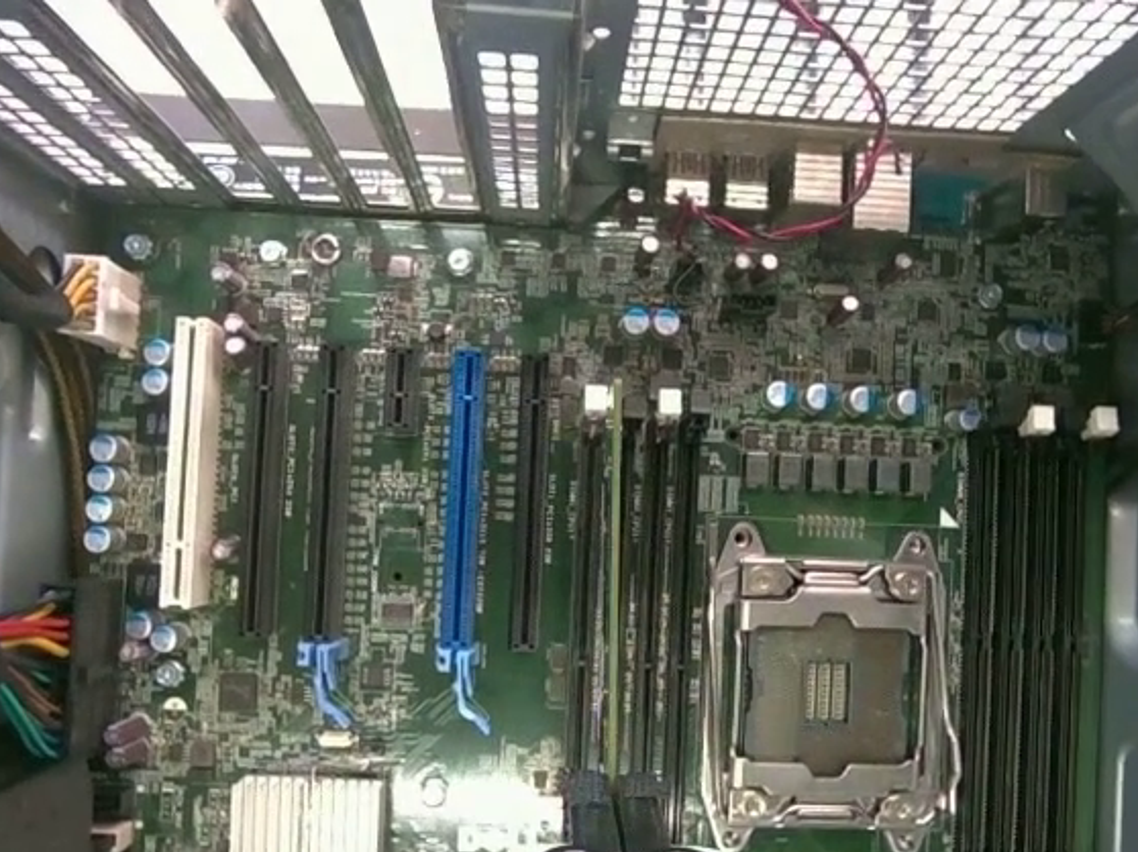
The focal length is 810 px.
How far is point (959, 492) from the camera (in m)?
0.259
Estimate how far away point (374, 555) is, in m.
0.252
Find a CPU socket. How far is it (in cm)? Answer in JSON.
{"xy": [824, 704], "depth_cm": 25.3}
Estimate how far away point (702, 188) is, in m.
0.243
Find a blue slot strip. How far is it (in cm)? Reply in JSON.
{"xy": [457, 606], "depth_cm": 24.6}
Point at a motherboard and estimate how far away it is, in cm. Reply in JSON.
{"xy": [476, 514], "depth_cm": 25.0}
